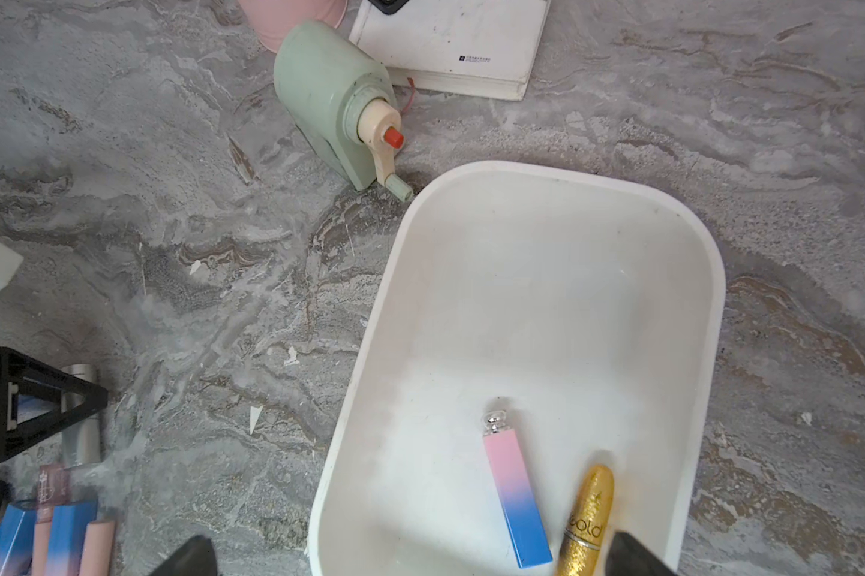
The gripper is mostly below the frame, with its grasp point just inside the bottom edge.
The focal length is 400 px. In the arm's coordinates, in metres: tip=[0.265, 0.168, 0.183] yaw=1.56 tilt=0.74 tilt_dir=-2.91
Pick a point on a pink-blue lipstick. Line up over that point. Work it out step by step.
Pink-blue lipstick: pixel (519, 498)
Going straight down, the gripper lands at: (477, 485)
Error right in the picture ~ 0.026 m
Error up in the picture ~ -0.005 m
Picture right, in the arm's axes = (cos(yaw), sin(yaw)) = (cos(1.56), sin(1.56)) = (0.011, 1.000)
Picture up, in the arm's axes = (-sin(yaw), cos(yaw)) = (-1.000, 0.011)
Move = error right * picture right + error up * picture up = 0.026 * (0.011, 1.000) + (-0.005) * (-1.000, 0.011) = (0.005, 0.026) m
Target = tip + move = (0.265, 0.168) + (0.005, 0.026) = (0.270, 0.194) m
Distance to move = sqrt(0.005**2 + 0.026**2) = 0.026 m
Lined up already (within 0.02 m)? 0.026 >= 0.02, so no
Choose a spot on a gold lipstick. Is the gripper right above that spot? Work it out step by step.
Gold lipstick: pixel (585, 533)
Going straight down, the gripper lands at: (477, 485)
Error right in the picture ~ 0.061 m
Error up in the picture ~ -0.021 m
Picture right, in the arm's axes = (cos(yaw), sin(yaw)) = (cos(1.56), sin(1.56)) = (0.011, 1.000)
Picture up, in the arm's axes = (-sin(yaw), cos(yaw)) = (-1.000, 0.011)
Move = error right * picture right + error up * picture up = 0.061 * (0.011, 1.000) + (-0.021) * (-1.000, 0.011) = (0.022, 0.061) m
Target = tip + move = (0.265, 0.168) + (0.022, 0.061) = (0.287, 0.229) m
Distance to move = sqrt(0.022**2 + 0.061**2) = 0.065 m
Lined up (within 0.02 m)? 0.065 >= 0.02, so no
